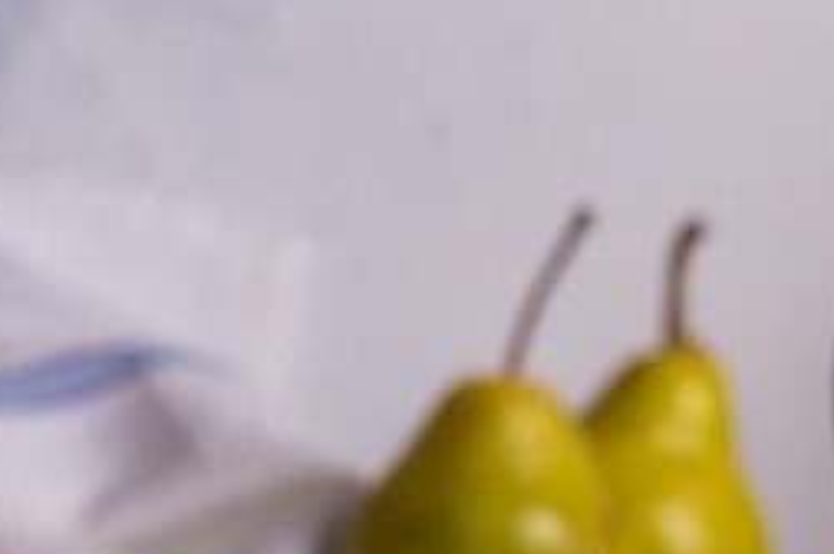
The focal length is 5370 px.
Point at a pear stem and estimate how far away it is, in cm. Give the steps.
Position in the image: (545, 288)
Opposite edges: (506, 374), (581, 209)
Size in the image = sqrt((581 - 506)**2 + (374 - 209)**2) = 181 px
Physical size ~ 4.1 cm
Distance from the camera = focal length * physical size / size in the image = 5370 * 4.1 / 181 = 121.6 cm
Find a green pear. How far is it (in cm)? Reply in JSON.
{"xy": [496, 535], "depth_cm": 116.1}
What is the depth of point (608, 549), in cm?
117.9
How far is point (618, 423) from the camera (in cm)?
125.1
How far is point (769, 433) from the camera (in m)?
1.515
